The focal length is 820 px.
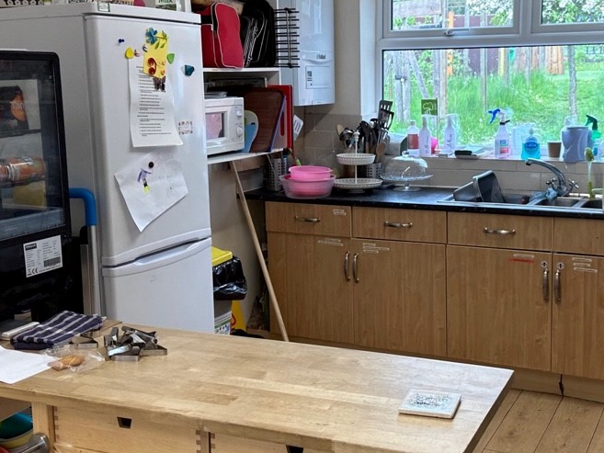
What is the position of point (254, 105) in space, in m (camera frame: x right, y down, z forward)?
(-0.24, -0.61, 4.13)

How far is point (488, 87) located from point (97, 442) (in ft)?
11.3

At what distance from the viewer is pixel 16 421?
7.45 feet

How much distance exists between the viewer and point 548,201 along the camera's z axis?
405cm

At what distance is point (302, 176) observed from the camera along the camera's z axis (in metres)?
4.33

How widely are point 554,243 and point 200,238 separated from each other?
1.63 m

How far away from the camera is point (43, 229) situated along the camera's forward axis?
7.46 ft

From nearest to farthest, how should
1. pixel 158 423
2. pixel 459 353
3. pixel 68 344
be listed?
pixel 158 423
pixel 68 344
pixel 459 353

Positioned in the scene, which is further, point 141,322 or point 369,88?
point 369,88

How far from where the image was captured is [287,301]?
4449 millimetres

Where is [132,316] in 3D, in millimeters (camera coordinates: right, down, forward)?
(-574, 306, 2861)

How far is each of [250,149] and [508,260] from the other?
1.35 metres

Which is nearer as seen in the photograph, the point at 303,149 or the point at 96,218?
the point at 96,218

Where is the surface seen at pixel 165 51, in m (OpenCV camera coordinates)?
(-0.48, -0.61, 2.89)

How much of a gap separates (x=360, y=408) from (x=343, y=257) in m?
2.68

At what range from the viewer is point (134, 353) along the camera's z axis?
1892 millimetres

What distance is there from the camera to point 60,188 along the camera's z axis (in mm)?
2412

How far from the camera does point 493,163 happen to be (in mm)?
4500

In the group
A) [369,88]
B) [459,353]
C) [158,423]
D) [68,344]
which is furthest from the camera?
[369,88]

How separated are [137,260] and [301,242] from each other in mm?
1585

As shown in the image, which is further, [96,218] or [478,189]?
[478,189]

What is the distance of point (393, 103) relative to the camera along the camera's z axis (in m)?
4.84

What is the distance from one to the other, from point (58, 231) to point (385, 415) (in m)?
1.18
